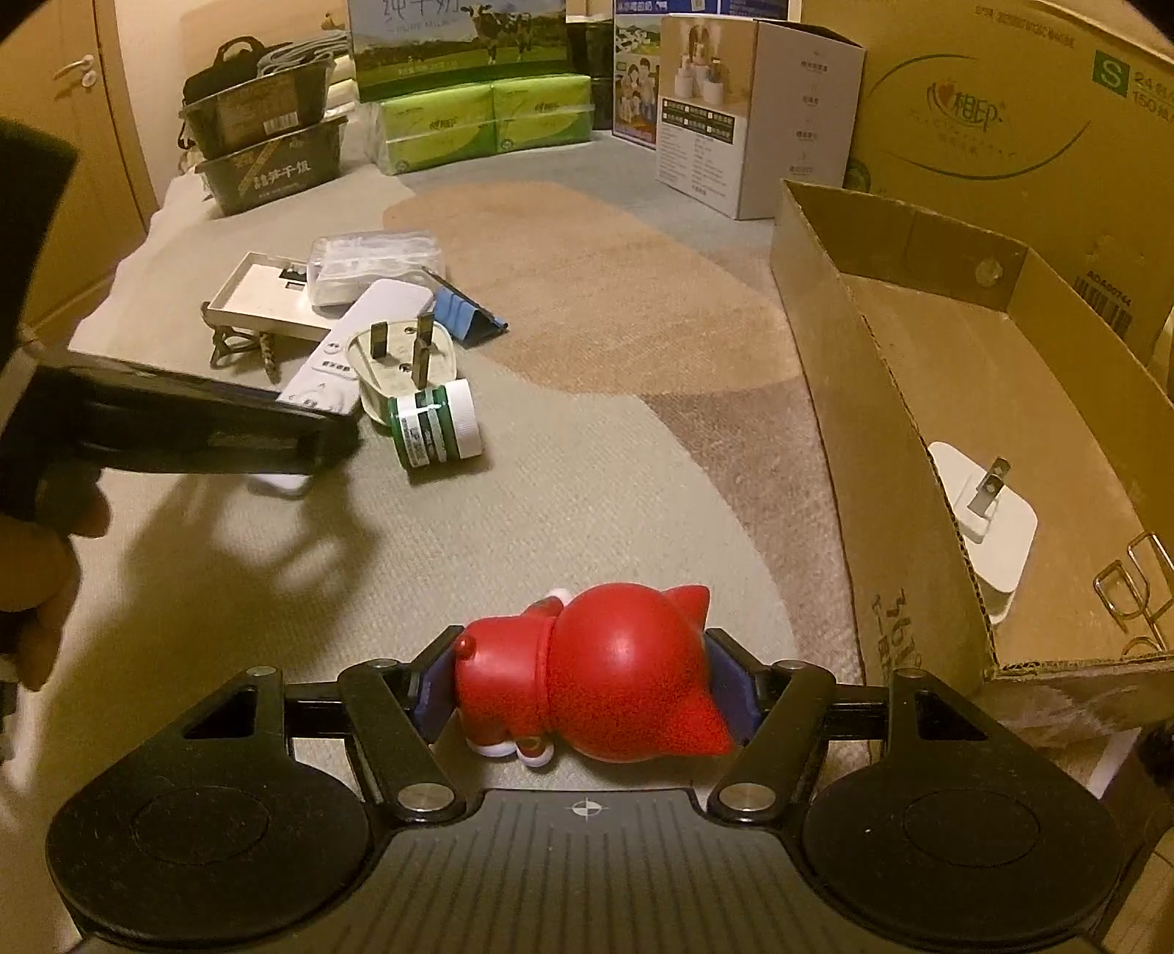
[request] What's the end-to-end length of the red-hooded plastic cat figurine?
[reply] 56mm.
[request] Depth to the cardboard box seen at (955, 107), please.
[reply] Around 266mm.
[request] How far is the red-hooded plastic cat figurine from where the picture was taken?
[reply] Its depth is about 105mm.
